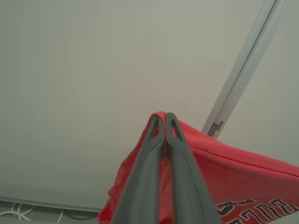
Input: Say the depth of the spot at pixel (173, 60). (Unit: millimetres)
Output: 376 millimeters
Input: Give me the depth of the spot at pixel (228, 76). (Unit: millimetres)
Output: 399 millimeters
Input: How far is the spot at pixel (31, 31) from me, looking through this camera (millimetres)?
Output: 337 millimeters
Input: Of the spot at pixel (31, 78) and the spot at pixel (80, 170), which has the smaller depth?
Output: the spot at pixel (31, 78)
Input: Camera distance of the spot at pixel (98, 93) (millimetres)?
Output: 396 millimeters
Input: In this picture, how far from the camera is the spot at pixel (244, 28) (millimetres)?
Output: 356 millimeters
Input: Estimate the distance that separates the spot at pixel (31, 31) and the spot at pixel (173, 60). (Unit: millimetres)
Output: 318 millimeters
